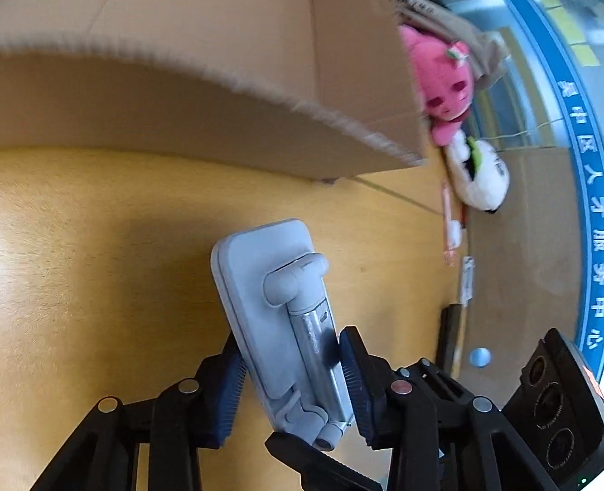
[request] Point (180, 252) — depth (mm)?
[reply] 122 mm
[request] what depth is point (227, 52) at
Use mm.
[reply] 135 mm
[request] How far is point (306, 479) located from point (180, 252) (mm)?
[reply] 114 mm
[request] Find out if point (350, 64) is farther than 93 mm from the camera
Answer yes or no.
[reply] yes
[request] Which has the larger depth value, point (297, 69) or point (84, 138)?
[reply] point (297, 69)
[request] For this image, is point (306, 479) less than 140 mm away from the camera? Answer yes or no.
[reply] yes
[request] please estimate depth for point (339, 232)
Use mm.
[reply] 212 mm
[request] Distance, point (350, 64) to point (227, 52) (mm)?
[reply] 92 mm
